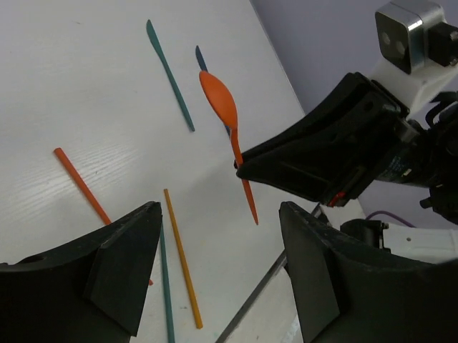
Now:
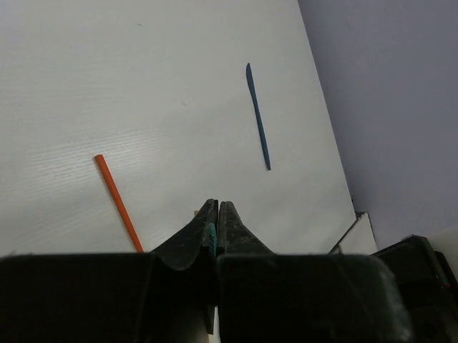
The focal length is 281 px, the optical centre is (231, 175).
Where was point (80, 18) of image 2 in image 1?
[15, 24]
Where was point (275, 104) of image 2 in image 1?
[231, 82]
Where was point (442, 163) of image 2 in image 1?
hidden
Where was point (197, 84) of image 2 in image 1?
[146, 72]
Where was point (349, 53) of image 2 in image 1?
[299, 23]
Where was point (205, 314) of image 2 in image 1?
on the gripper
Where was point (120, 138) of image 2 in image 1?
[77, 131]
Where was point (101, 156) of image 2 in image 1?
[60, 149]
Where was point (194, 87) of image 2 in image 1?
[144, 75]
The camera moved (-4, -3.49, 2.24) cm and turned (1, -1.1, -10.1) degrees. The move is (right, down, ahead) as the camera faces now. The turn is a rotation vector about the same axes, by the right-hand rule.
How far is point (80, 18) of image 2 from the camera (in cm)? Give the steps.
Match in image 1: (15, 24)
Lens distortion: small
With the camera's turn undone = (15, 24) rotated by (-1, 1.1, 10.1) degrees = (54, -2)
Disparity in x = 54 - 80 = -26 px
Pixels from centre = 54 - 231 = -177 px
Depth = (focal length · move right - pixels from centre · move ahead) / disparity = (281 · (-4) - (-177) · 2.24) / (-26) = (-1124 - (-396.48)) / (-26) = -727.52 / (-26) = 28.0 cm
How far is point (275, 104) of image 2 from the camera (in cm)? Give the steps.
Match in image 1: (231, 82)
Lens distortion: small
With the camera's turn undone = (231, 82) rotated by (-1, 1.1, 10.1) degrees = (252, 89)
Disparity in x = 252 - 275 = -23 px
Pixels from centre = 252 - 231 = 21 px
Depth = (focal length · move right - pixels from centre · move ahead) / disparity = (281 · (-4) - 21 · 2.24) / (-23) = (-1124 - 47.04) / (-23) = -1171.04 / (-23) = 50.9 cm
